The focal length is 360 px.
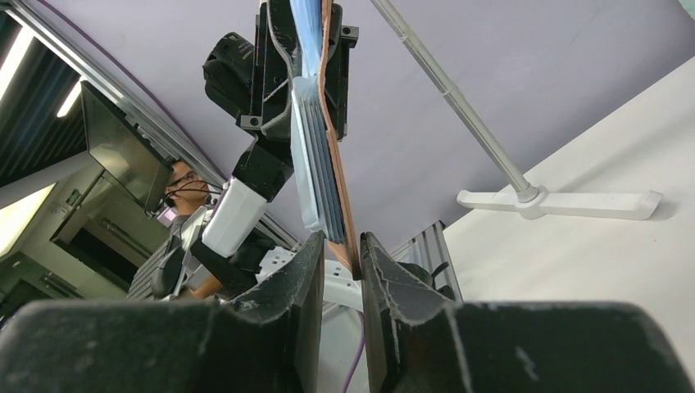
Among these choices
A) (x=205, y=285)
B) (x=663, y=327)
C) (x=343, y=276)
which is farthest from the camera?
(x=205, y=285)

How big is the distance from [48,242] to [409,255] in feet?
18.951

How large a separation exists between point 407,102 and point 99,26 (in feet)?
2.037

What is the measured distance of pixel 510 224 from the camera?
62.2cm

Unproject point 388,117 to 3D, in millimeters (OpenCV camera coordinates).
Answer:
(85, -162, 713)

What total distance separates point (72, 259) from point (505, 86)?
598.4cm

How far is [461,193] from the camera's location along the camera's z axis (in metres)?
0.768

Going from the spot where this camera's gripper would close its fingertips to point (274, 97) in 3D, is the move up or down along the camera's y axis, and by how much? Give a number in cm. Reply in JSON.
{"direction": "up", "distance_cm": 8.7}

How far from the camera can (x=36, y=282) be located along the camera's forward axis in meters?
4.642

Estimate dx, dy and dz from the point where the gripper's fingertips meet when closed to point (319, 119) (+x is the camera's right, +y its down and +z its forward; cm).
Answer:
(-1.0, -5.2, 0.9)

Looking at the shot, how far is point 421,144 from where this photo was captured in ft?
2.405

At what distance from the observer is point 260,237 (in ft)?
1.926

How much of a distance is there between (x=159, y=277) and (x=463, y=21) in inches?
27.55

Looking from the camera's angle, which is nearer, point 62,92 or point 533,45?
point 533,45

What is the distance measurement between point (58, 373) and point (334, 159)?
12.6cm

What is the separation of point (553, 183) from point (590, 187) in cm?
7.0

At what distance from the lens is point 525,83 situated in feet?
2.155

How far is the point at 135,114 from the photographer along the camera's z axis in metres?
0.731

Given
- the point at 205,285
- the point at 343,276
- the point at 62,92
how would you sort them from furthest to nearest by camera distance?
1. the point at 62,92
2. the point at 205,285
3. the point at 343,276

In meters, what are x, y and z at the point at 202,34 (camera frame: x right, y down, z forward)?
(-0.273, -0.312, 0.672)

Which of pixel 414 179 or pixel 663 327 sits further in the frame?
pixel 414 179

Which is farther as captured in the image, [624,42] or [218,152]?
[218,152]

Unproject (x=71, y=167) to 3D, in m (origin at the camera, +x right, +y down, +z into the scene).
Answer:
(-3.207, -0.356, 4.108)

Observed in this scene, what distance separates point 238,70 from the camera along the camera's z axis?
1.076ft

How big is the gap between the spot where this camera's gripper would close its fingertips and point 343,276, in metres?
0.378

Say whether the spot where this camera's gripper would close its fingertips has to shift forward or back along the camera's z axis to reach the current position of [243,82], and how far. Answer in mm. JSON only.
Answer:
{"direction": "forward", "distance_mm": 183}

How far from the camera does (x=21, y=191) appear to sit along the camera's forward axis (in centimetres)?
374.1
